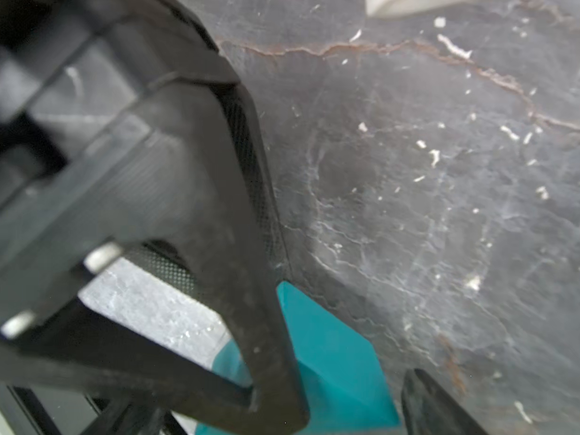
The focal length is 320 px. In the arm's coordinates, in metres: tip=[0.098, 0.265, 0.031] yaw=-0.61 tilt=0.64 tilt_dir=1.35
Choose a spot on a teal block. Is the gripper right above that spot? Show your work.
Teal block: at (334, 353)
Spot straight below the gripper: (286, 385)
Offset right in the picture ≈ 0.015 m
Offset up in the picture ≈ 0.012 m
Picture right, in the arm's axes = (cos(yaw), sin(yaw)) = (cos(-0.61), sin(-0.61)) = (0.820, -0.573)
Picture up, in the arm's axes = (-sin(yaw), cos(yaw)) = (0.573, 0.820)
Move = offset right × picture right + offset up × picture up = 0.015 × (0.820, -0.573) + 0.012 × (0.573, 0.820) = (0.019, 0.001) m
Goal = tip + move = (0.098, 0.265) + (0.019, 0.001) = (0.117, 0.266) m
Length of the move = √(0.019² + 0.001²) = 0.019 m
Lined up (within 0.02 m)? 0.019 < 0.02, so yes
